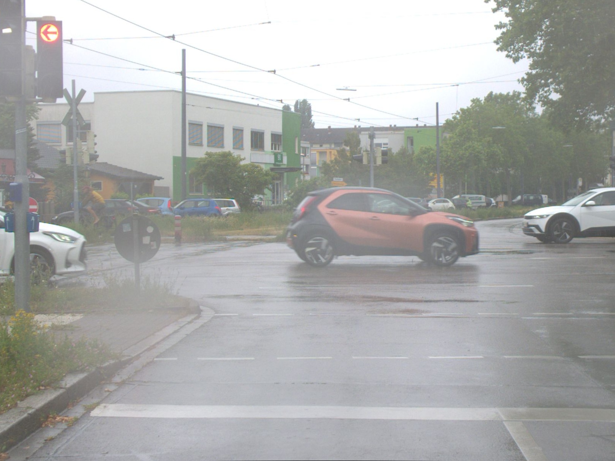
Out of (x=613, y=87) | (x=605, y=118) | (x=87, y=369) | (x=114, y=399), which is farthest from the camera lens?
(x=605, y=118)

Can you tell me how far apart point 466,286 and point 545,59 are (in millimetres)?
36146

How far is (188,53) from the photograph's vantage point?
9.02m

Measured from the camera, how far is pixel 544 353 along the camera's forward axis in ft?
41.0

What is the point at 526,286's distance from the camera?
20.8 m

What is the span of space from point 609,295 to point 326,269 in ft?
21.4

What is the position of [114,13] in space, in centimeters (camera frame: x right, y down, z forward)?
(-132, -148, 901)

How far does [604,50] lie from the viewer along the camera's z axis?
56794 millimetres

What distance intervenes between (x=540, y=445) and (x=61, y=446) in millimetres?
3106

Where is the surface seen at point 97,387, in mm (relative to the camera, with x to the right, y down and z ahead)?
(-1509, 1124, 9498)

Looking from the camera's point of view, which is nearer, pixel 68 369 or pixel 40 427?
pixel 40 427

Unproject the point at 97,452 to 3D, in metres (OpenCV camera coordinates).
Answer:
(-1.43, 1.50, 8.99)

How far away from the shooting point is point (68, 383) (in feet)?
30.8

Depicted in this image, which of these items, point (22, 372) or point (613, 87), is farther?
point (613, 87)

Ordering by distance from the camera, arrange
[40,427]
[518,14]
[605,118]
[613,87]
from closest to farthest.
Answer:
[40,427], [613,87], [518,14], [605,118]

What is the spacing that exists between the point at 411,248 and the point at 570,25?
103ft

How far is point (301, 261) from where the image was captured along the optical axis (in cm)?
2507

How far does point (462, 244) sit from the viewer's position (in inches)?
1004

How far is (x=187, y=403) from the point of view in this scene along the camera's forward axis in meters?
9.13

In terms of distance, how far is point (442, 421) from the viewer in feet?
29.0

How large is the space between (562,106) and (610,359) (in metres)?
57.0

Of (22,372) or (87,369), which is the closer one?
(22,372)

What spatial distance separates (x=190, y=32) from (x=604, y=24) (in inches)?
1841
